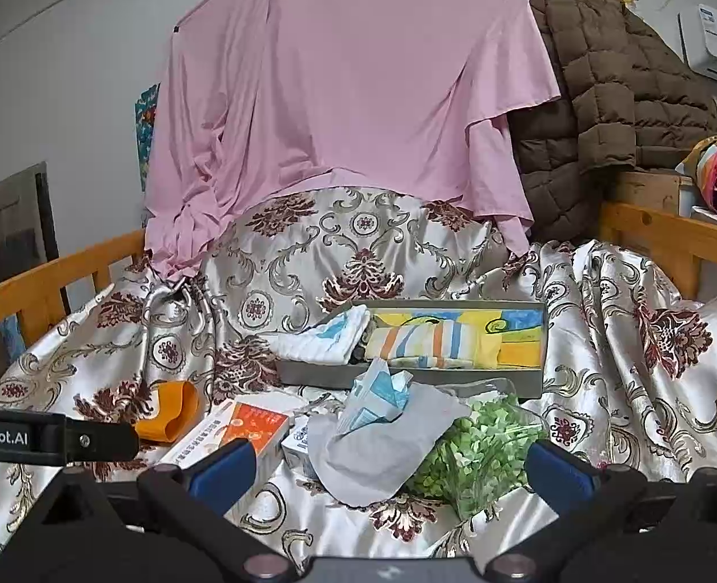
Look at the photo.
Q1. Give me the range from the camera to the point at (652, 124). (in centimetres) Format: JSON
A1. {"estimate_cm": 72.0}

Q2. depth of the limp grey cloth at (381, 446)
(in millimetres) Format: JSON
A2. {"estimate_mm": 345}

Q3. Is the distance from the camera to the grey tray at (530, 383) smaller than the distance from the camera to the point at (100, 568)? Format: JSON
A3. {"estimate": false}

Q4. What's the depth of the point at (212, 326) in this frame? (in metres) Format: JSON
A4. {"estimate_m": 0.662}

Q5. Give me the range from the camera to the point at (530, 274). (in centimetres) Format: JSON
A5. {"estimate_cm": 84.0}

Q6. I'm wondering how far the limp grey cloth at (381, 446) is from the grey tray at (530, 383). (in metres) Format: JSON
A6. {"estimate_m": 0.190}

